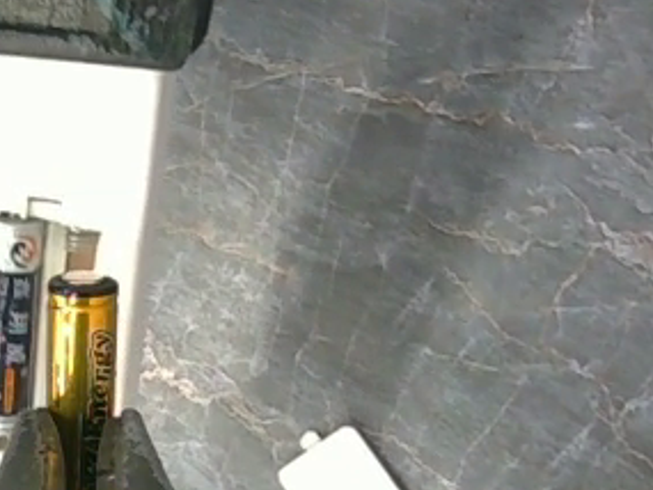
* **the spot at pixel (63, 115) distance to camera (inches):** 6.0
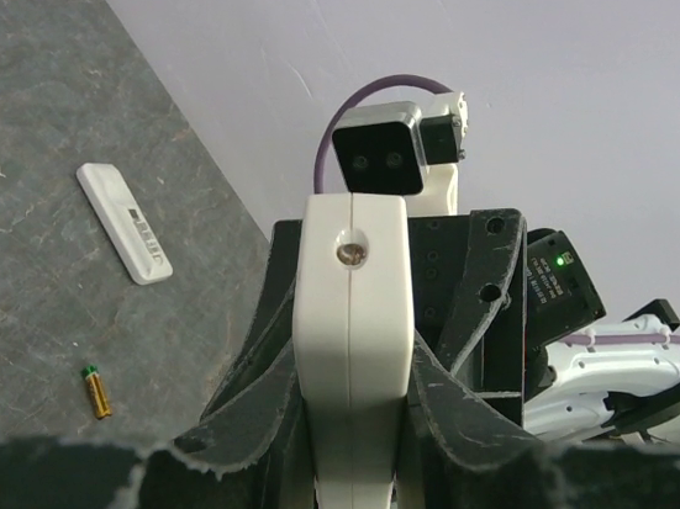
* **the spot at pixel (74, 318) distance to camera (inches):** 17.6
